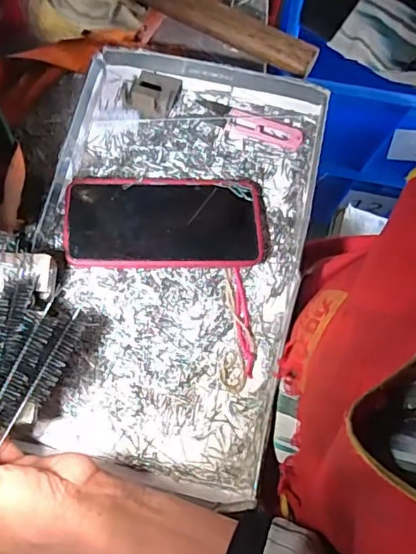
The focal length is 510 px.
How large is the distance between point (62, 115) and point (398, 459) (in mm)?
392

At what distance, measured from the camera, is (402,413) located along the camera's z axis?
29.9cm

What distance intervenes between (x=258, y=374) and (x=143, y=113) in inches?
9.84

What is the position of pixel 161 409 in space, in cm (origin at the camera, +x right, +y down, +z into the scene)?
(-3.8, 10.4, 40.1)

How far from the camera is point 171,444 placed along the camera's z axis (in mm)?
394

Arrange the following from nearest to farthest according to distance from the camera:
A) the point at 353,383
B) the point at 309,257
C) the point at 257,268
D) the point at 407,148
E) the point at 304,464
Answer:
the point at 353,383
the point at 304,464
the point at 257,268
the point at 309,257
the point at 407,148

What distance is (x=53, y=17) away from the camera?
316 millimetres

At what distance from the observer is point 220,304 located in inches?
16.73

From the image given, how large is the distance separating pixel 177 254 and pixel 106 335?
3.40 inches

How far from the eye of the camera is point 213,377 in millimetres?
410

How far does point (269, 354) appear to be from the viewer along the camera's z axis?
0.42m

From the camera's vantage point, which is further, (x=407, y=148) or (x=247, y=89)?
(x=407, y=148)

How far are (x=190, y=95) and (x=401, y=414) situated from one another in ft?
1.08

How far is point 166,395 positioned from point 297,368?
0.11 meters

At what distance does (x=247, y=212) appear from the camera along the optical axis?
0.43 metres

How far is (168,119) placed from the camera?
46.2 centimetres

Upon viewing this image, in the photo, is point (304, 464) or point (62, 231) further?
point (62, 231)

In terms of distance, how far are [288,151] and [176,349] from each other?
0.674 feet

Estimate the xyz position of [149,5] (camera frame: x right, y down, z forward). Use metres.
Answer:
(-0.059, -0.261, 0.488)

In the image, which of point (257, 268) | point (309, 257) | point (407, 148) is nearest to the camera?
point (257, 268)

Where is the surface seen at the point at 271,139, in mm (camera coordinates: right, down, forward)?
(55, -125, 467)

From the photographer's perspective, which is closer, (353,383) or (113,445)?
(353,383)

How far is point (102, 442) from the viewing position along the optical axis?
0.39 m
